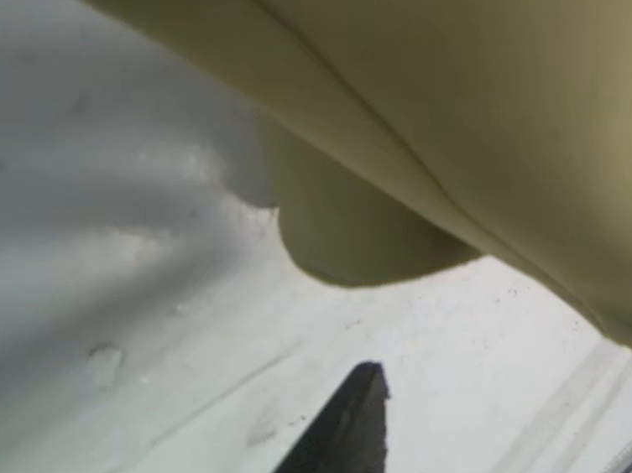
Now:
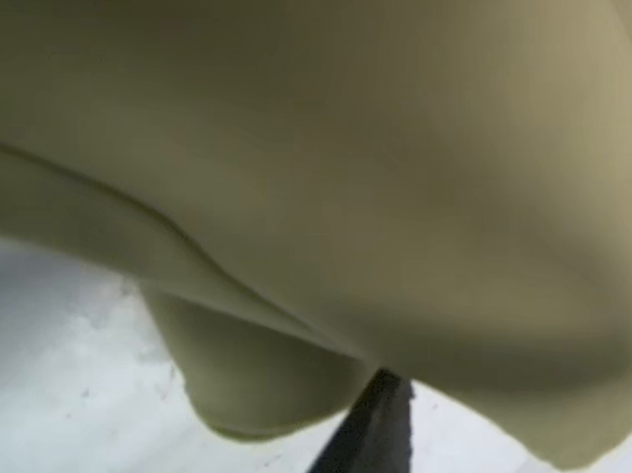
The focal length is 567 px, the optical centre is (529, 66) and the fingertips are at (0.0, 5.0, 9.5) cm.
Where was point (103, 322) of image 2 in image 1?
[215, 138]
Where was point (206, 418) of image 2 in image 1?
[298, 258]
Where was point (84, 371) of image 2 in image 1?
[193, 187]
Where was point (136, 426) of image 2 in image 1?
[235, 256]
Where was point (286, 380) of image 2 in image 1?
[375, 232]
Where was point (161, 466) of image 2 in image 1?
[255, 307]
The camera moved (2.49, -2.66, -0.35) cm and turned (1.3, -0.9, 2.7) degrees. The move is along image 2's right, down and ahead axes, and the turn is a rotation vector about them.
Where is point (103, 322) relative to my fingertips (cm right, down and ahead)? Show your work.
Same point in image 1: (215, 138)
Lens distortion: small
Corrected for the turn = (215, 138) rotated by (-1.3, 0.9, -2.7) degrees = (229, 165)
Parallax in y = 165 − 322 = -157 px
Pixels from centre = 165 − 66 = 99 px
Depth = (focal length × move down − pixels from centre × move ahead) / parallax = (567 × (-2.66) − 99 × (-0.35)) / (-157) = (-1508.22 − (-34.65)) / (-157) = -1473.57 / (-157) = 9.4 cm
Right of the camera ≈ -7.1 cm
Down from the camera ≈ 4.0 cm
From the fingertips = (right, down, depth) − fingertips = (-7.1, 4.0, 9.4) − (0.0, 5.0, 9.5) = (-7.1, -1.0, -0.1) cm
Between the fingers? no
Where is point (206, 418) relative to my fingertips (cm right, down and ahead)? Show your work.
Same point in image 1: (298, 258)
Lens distortion: small
Corrected for the turn = (298, 258) rotated by (-1.3, 0.9, -2.7) degrees = (316, 282)
Parallax in y = 282 − 418 = -136 px
Pixels from centre = 282 − 66 = 216 px
Depth = (focal length × move down − pixels from centre × move ahead) / parallax = (567 × (-2.66) − 216 × (-0.35)) / (-136) = (-1508.22 − (-75.6)) / (-136) = -1432.62 / (-136) = 10.5 cm
Right of the camera ≈ -6.0 cm
Down from the camera ≈ 6.1 cm
From the fingertips = (right, down, depth) − fingertips = (-6.0, 6.1, 10.5) − (0.0, 5.0, 9.5) = (-6.0, 1.1, 1.0) cm
Between the fingers? no
